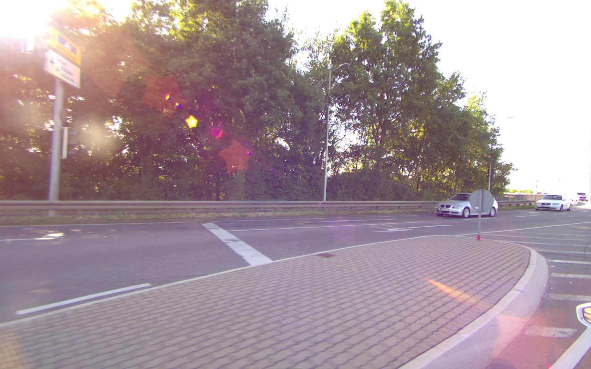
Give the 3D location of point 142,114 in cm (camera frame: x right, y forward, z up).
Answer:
(-779, 1520, 349)

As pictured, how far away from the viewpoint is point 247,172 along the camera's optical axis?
1845 cm

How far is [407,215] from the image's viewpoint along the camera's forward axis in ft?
54.1

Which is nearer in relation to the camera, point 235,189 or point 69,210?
point 69,210

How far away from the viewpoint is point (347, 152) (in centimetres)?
2589

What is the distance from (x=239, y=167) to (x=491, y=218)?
13814 millimetres

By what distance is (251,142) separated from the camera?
20723mm

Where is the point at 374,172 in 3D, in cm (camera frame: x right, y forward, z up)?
(573, 2261, 100)

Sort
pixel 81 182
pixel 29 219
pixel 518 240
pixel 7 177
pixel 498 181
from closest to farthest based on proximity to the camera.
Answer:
1. pixel 518 240
2. pixel 29 219
3. pixel 81 182
4. pixel 7 177
5. pixel 498 181

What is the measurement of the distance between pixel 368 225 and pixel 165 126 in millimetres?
10725

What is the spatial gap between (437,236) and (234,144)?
11833 mm

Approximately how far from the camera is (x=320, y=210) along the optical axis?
1596 cm

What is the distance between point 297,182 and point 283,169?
4.06ft

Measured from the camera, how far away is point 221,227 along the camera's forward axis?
10.1 meters

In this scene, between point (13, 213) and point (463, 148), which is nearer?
point (13, 213)

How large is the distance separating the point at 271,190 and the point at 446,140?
12.3 metres

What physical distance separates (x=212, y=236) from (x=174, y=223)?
3.28 metres

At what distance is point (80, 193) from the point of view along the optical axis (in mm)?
14578

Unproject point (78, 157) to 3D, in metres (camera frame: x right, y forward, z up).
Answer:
(-12.78, 17.65, 1.65)

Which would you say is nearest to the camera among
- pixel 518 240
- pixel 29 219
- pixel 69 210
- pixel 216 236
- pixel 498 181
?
pixel 216 236

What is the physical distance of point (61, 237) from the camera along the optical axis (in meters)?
7.58

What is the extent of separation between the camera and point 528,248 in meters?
6.83
